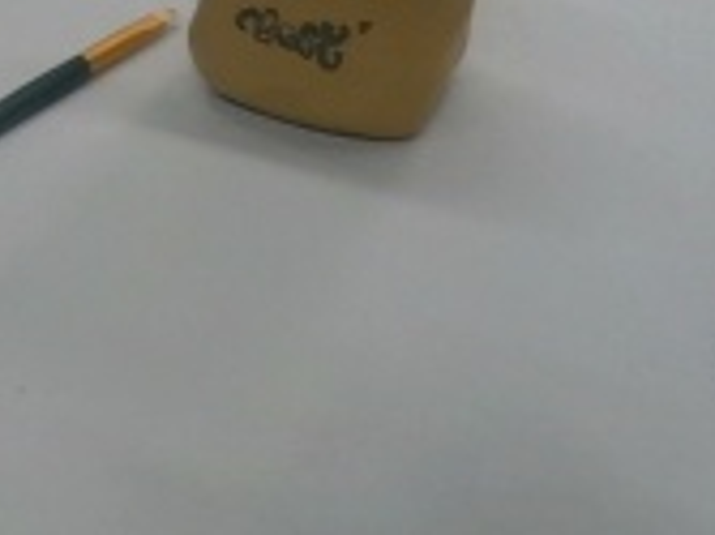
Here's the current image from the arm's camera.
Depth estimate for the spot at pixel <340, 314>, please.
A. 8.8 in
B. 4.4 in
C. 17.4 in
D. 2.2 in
A

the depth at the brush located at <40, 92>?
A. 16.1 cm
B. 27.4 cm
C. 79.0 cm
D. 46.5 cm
B

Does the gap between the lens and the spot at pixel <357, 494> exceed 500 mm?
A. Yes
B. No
B

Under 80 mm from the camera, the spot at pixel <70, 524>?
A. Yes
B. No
B

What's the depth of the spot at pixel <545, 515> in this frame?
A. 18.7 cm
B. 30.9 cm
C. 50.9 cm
A

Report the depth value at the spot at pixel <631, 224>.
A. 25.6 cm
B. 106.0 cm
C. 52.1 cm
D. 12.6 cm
A

